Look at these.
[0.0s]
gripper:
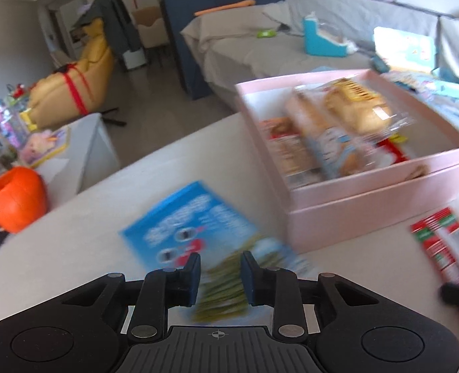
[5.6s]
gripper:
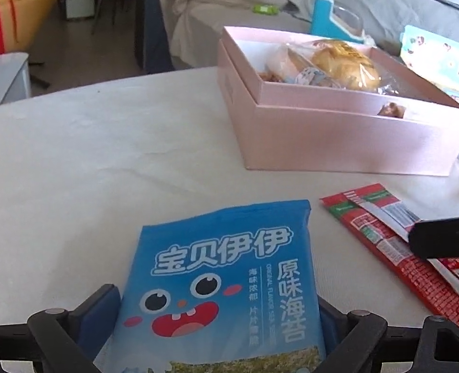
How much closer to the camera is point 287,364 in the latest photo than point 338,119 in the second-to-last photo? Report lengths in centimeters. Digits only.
10.5
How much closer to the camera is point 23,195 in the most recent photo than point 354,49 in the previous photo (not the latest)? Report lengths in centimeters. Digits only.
59.2
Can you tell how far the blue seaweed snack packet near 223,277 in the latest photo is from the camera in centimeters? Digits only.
13.5
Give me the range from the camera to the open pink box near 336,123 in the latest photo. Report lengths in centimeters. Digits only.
24.2
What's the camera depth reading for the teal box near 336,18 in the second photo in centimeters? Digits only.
98.0
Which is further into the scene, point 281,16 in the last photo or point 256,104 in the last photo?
point 281,16 in the last photo
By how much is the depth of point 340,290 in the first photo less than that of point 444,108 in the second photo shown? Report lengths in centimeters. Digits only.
16.7
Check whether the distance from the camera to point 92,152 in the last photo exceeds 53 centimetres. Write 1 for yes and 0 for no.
0
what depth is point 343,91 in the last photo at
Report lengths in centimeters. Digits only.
23.1
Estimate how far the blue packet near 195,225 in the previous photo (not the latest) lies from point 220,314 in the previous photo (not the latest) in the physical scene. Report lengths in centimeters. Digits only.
7.5
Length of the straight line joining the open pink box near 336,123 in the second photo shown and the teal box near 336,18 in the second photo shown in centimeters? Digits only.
91.4
